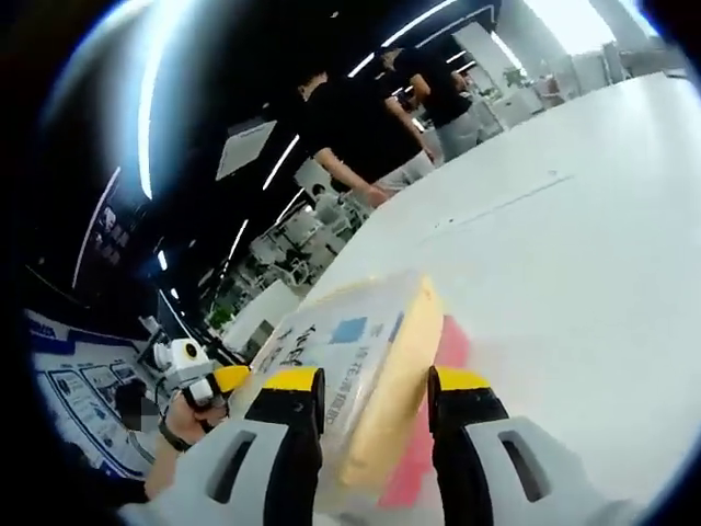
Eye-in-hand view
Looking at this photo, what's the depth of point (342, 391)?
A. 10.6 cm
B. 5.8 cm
A
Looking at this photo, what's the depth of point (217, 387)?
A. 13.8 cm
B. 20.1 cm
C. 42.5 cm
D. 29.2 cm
B
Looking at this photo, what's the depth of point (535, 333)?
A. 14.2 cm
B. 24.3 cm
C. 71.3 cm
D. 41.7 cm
A
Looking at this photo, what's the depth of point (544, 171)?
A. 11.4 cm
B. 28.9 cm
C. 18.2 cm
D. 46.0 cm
B
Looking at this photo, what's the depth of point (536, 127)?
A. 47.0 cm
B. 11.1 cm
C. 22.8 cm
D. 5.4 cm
A
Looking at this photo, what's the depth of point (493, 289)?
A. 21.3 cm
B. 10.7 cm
A
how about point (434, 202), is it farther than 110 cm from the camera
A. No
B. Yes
A
